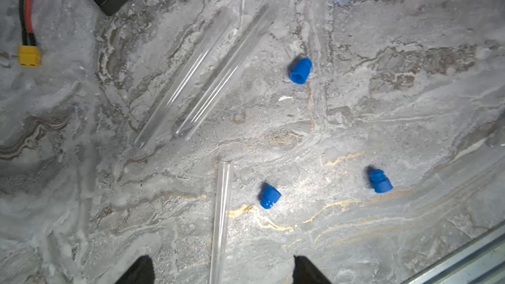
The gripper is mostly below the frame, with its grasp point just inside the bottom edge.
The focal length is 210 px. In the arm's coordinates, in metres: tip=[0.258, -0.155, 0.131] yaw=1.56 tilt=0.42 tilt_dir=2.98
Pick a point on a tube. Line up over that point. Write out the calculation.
Tube: pixel (225, 170)
Going straight down, the gripper lands at: (216, 197)
Gap right in the image ≈ 0.009 m
Gap up in the image ≈ 0.027 m
Image right, in the arm's axes = (cos(yaw), sin(yaw)) = (cos(1.56), sin(1.56)) = (0.011, 1.000)
Image up, in the arm's axes = (-sin(yaw), cos(yaw)) = (-1.000, 0.011)
Move = gap right × image right + gap up × image up = 0.009 × (0.011, 1.000) + 0.027 × (-1.000, 0.011) = (-0.027, 0.009) m
Goal = tip + move = (0.258, -0.155) + (-0.027, 0.009) = (0.231, -0.146) m
Length of the move = √((-0.027)² + 0.009²) = 0.028 m
Lined up already (within 0.02 m)? 0.028 ≥ 0.02, so no
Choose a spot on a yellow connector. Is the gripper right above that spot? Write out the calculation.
Yellow connector: pixel (28, 52)
Going straight down, the gripper lands at: (216, 197)
Gap right in the image ≈ -0.166 m
Gap up in the image ≈ 0.128 m
Image right, in the arm's axes = (cos(yaw), sin(yaw)) = (cos(1.56), sin(1.56)) = (0.011, 1.000)
Image up, in the arm's axes = (-sin(yaw), cos(yaw)) = (-1.000, 0.011)
Move = gap right × image right + gap up × image up = -0.166 × (0.011, 1.000) + 0.128 × (-1.000, 0.011) = (-0.130, -0.165) m
Goal = tip + move = (0.258, -0.155) + (-0.130, -0.165) = (0.128, -0.320) m
Length of the move = √((-0.130)² + (-0.165)²) = 0.210 m
Lined up (within 0.02 m)? 0.210 ≥ 0.02, so no
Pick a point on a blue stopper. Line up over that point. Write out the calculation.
Blue stopper: pixel (299, 74)
Going straight down, the gripper lands at: (216, 197)
Gap right in the image ≈ 0.082 m
Gap up in the image ≈ 0.115 m
Image right, in the arm's axes = (cos(yaw), sin(yaw)) = (cos(1.56), sin(1.56)) = (0.011, 1.000)
Image up, in the arm's axes = (-sin(yaw), cos(yaw)) = (-1.000, 0.011)
Move = gap right × image right + gap up × image up = 0.082 × (0.011, 1.000) + 0.115 × (-1.000, 0.011) = (-0.114, 0.083) m
Goal = tip + move = (0.258, -0.155) + (-0.114, 0.083) = (0.144, -0.072) m
Length of the move = √((-0.114)² + 0.083²) = 0.141 m
Lined up already (within 0.02 m)? 0.141 ≥ 0.02, so no
